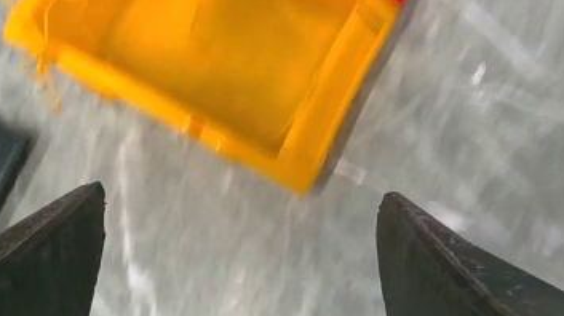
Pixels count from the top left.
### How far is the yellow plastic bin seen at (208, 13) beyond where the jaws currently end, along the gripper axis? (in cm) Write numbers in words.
twenty-three centimetres

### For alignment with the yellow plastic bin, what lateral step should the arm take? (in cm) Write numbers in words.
left three centimetres

